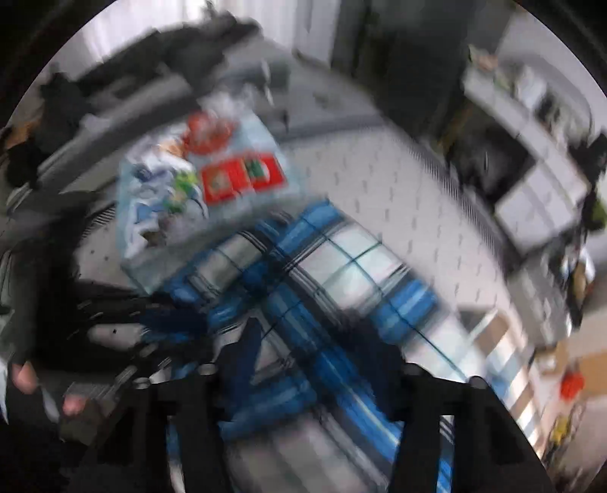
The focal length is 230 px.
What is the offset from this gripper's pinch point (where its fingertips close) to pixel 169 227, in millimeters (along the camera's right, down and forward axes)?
(-381, -131, 412)

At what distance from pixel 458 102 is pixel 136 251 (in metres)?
1.67

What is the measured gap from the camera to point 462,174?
123.3 centimetres

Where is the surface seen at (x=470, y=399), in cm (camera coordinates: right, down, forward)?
(6.2, 5.3, 6.3)

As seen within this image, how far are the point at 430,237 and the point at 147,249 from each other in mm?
1174

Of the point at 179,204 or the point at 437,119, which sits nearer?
the point at 179,204

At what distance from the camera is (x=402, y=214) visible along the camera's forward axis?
42.88 inches

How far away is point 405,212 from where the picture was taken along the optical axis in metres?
1.10

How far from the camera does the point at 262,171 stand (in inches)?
25.17

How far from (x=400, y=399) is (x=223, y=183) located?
66.2cm

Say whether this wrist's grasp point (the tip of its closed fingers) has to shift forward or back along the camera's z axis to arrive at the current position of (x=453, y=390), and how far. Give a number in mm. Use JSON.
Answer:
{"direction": "back", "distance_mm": 59}

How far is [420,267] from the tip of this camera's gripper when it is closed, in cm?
97.9

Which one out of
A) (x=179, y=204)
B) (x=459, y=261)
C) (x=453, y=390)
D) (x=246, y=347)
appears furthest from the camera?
(x=459, y=261)

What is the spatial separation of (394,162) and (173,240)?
1257 mm

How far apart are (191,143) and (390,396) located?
81.1cm

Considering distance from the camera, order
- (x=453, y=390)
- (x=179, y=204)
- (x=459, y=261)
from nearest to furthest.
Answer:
(x=453, y=390)
(x=179, y=204)
(x=459, y=261)

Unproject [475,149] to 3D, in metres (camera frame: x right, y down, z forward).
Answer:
(1.035, -0.708, 1.053)

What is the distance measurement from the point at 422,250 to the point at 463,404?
1.07 metres

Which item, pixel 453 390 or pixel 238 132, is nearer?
pixel 453 390

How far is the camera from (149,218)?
539mm

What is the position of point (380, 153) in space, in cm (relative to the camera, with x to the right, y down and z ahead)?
(43.5, -67.4, 127.5)

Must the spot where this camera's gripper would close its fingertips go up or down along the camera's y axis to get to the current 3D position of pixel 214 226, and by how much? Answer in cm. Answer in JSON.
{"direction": "up", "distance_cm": 12.8}

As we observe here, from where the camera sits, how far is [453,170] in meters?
1.28

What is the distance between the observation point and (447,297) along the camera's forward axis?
0.92 metres

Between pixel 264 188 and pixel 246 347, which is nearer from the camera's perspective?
pixel 246 347

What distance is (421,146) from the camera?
1360mm

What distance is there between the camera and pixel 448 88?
87.7 centimetres
